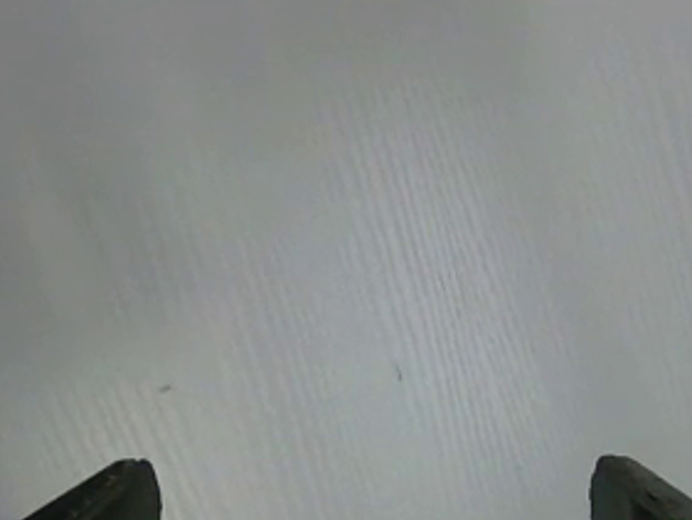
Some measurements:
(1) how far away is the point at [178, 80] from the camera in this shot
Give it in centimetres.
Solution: 32.3
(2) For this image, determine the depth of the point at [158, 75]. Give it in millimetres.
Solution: 321
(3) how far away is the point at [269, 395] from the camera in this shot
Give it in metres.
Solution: 0.341
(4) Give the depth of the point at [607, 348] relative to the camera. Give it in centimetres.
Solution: 38.9
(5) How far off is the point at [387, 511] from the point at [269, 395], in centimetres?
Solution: 6.7
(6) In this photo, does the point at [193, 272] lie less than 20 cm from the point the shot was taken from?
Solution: nope
